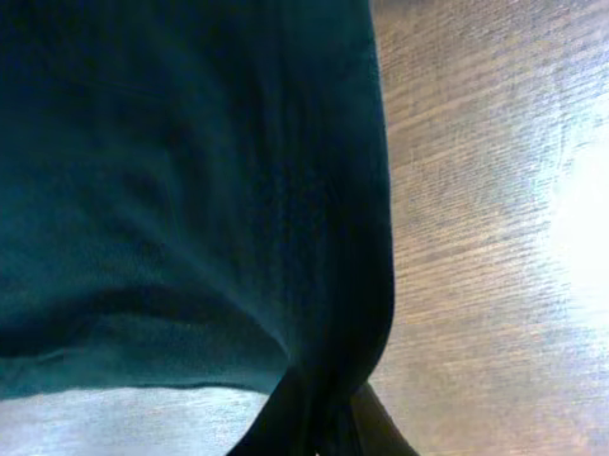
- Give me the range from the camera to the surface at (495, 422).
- Measured from the camera, the surface at (495, 422) is 0.166 meters away.
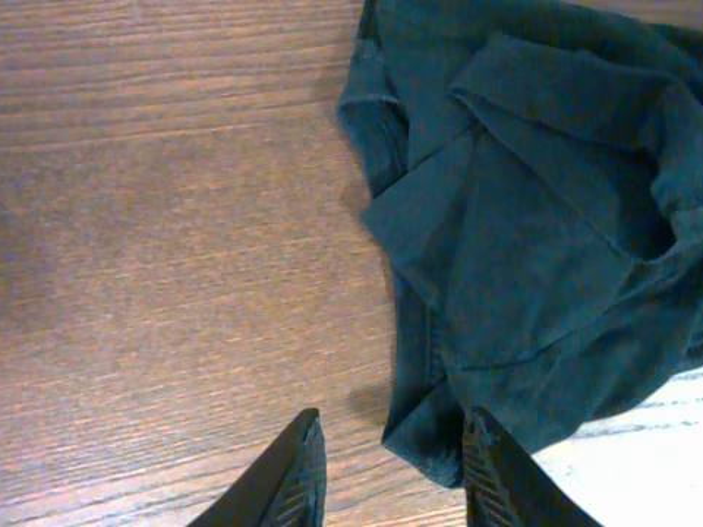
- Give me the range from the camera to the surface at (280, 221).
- Measured from the camera, the surface at (280, 221) is 0.209 meters away.
